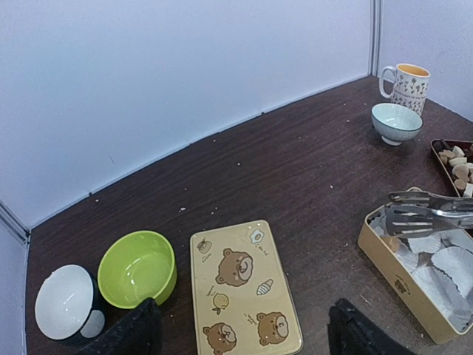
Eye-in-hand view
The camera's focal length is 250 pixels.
Stitching this image onto the right end of a panorama, would the white bowl @ column 65, row 311 sit nearer the stitch line than the far edge? Yes.
Suppose another picture is butted against this photo's right edge. Is the white bowl @ column 65, row 311 nearer that shared border than the opposite edge? No.
